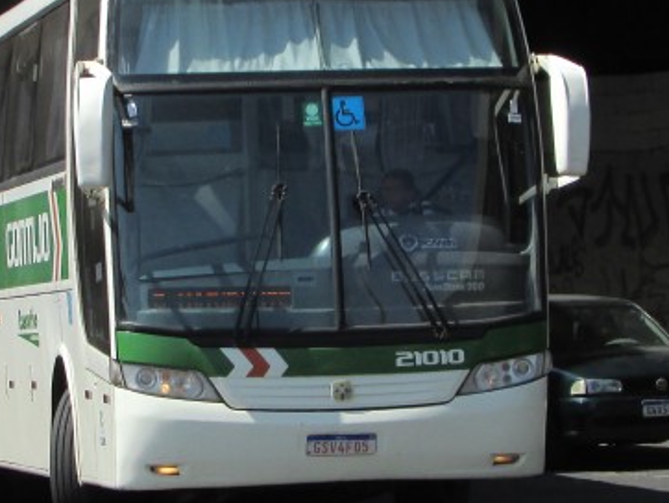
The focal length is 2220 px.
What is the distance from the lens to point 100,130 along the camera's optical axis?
11336 millimetres

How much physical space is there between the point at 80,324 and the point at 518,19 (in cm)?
295

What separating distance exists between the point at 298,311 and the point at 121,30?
5.94ft

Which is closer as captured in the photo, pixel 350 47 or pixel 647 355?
pixel 350 47

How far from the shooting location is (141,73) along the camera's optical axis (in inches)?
466

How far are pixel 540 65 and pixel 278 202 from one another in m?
1.72

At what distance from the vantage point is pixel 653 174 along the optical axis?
1021 inches

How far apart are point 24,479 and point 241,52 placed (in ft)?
24.6

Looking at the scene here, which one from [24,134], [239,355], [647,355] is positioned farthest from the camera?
[647,355]

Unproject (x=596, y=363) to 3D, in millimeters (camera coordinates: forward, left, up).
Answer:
(18462, -2154, -921)

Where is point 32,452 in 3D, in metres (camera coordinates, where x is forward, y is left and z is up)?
(14.18, 1.93, -1.28)

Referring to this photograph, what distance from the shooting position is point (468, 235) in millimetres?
11905

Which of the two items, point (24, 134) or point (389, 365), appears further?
point (24, 134)

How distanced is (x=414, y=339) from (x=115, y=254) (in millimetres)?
1635

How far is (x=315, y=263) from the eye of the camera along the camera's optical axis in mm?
11687

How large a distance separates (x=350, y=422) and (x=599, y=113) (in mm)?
15733

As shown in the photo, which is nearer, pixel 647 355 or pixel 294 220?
pixel 294 220

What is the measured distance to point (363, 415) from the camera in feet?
38.2

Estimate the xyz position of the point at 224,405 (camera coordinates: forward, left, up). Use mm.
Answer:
(11509, 569, -798)

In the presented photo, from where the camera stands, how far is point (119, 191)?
11.6 meters

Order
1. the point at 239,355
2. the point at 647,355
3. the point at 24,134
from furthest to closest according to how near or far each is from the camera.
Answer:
1. the point at 647,355
2. the point at 24,134
3. the point at 239,355

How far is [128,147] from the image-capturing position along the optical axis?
1172 centimetres

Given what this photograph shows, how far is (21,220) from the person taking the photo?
46.4ft
